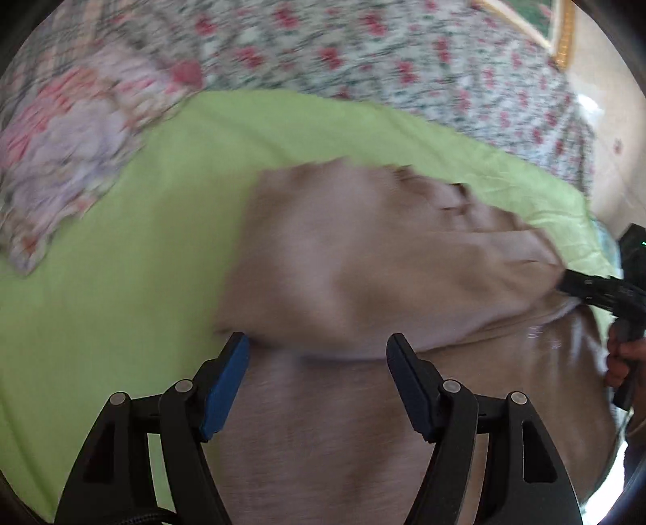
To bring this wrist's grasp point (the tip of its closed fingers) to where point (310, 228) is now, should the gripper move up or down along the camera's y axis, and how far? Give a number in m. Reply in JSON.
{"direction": "up", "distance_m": 0.070}

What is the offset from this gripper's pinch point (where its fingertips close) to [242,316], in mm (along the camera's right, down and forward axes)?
(-50, -5, 28)

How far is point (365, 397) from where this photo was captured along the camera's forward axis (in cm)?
14.4

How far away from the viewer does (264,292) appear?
16.5 centimetres

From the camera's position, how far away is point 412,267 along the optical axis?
19.8 cm

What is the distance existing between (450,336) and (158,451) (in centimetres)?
22.5

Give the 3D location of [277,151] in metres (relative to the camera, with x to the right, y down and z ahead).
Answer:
(-0.053, -0.158, 0.297)

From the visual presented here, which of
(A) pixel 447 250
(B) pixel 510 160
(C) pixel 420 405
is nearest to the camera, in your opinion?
(C) pixel 420 405

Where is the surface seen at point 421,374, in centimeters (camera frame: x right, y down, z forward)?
(3.7, 3.6, 7.8)

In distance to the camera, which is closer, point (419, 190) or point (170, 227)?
point (170, 227)

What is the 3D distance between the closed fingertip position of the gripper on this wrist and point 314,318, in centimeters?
2.8

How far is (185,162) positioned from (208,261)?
0.544 feet

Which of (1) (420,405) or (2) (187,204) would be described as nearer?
(1) (420,405)

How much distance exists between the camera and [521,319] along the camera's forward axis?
193 millimetres

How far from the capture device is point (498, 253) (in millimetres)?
246

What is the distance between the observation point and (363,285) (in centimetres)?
17.9

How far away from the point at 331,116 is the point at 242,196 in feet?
0.75

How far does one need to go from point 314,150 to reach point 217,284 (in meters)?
0.23

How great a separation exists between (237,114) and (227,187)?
6.77 inches

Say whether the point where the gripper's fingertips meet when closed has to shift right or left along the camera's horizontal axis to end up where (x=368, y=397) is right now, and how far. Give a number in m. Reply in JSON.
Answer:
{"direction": "right", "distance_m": 0.032}

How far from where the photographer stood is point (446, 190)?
307 millimetres

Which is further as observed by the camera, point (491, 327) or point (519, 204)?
point (519, 204)

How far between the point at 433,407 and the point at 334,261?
5.39 inches

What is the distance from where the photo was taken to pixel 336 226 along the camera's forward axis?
0.693ft

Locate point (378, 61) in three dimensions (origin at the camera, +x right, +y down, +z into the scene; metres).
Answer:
(0.106, -0.375, 0.319)

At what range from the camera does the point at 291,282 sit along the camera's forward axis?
0.17 metres

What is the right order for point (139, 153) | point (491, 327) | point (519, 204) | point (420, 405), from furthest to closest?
point (519, 204) → point (139, 153) → point (491, 327) → point (420, 405)
